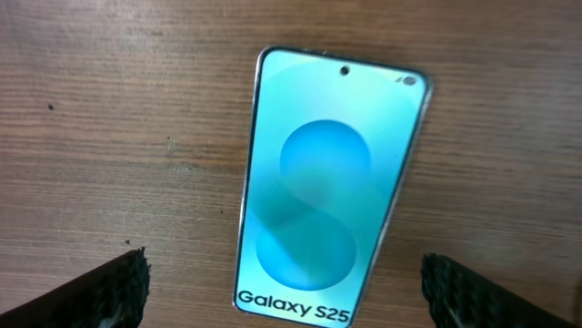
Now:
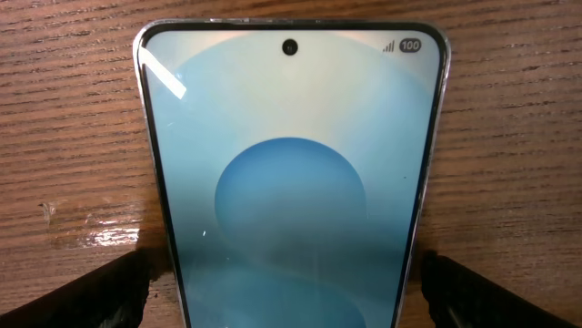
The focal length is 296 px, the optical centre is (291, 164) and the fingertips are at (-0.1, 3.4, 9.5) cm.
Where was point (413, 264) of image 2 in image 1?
[394, 212]
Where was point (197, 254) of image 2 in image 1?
[261, 186]
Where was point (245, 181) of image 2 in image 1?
[301, 143]
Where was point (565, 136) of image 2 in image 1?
[496, 149]
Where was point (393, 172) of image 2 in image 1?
[389, 151]
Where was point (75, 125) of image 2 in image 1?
[204, 92]
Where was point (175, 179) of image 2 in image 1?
[261, 135]
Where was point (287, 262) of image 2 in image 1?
[314, 198]
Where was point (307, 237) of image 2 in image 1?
[330, 183]
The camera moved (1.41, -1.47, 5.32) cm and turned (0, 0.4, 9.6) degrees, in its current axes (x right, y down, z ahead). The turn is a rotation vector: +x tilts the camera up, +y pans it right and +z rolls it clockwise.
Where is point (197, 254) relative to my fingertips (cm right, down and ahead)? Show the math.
Match in image 1: (261, 186)
Lens distortion: small
Without the rotation = (261, 186) rotated by (0, -0.4, -9.6) degrees = (263, 191)
Shift in x = 263 - 197 = 66 px
Pixels from centre = 263 - 291 = -28 px
Depth = (focal length * move right - pixels from centre * move ahead) / shift = (296 * 1.41 - (-28) * 5.32) / 66 = (417.36 - (-148.96)) / 66 = 566.32 / 66 = 8.6 cm
Right of the camera = (x - centre x) * depth / focal length = (197 - 291) * 8.6 / 296 = -2.7 cm
Down from the camera = (y - centre y) * depth / focal length = (254 - 164) * 8.6 / 296 = 2.6 cm
Offset = (right, down, depth) - fingertips = (-2.7, 2.6, 8.6) - (-0.1, 3.4, 9.5) = (-2.6, -0.8, -0.9) cm
Would the fingertips close on that exact spot? maybe
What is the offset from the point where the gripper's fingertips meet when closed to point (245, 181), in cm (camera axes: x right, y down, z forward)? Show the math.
Match in image 1: (301, 143)
Lens distortion: small
Without the rotation = (301, 143) rotated by (0, -0.4, -9.6) degrees = (295, 142)
Shift in x = 295 - 245 = 50 px
Pixels from centre = 295 - 291 = 4 px
Depth = (focal length * move right - pixels from centre * move ahead) / shift = (296 * 1.41 - 4 * 5.32) / 50 = (417.36 - 21.28) / 50 = 396.08 / 50 = 7.9 cm
Right of the camera = (x - centre x) * depth / focal length = (245 - 291) * 7.9 / 296 = -1.2 cm
Down from the camera = (y - centre y) * depth / focal length = (181 - 164) * 7.9 / 296 = 0.5 cm
Offset = (right, down, depth) - fingertips = (-1.2, 0.5, 7.9) - (-0.1, 3.4, 9.5) = (-1.1, -2.9, -1.6) cm
Would the fingertips close on that exact spot? no
